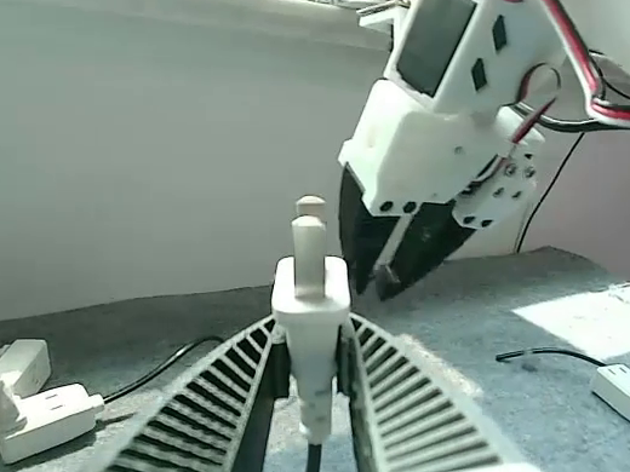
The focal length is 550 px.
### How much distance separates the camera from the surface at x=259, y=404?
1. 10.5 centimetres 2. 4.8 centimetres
1. 10.5 centimetres

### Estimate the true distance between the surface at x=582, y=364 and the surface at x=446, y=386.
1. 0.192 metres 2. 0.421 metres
2. 0.421 metres

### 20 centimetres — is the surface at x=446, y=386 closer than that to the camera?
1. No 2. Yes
2. Yes

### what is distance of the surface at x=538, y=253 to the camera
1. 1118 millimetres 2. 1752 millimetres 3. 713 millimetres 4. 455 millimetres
3. 713 millimetres

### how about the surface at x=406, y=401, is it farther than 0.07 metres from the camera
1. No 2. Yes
2. Yes

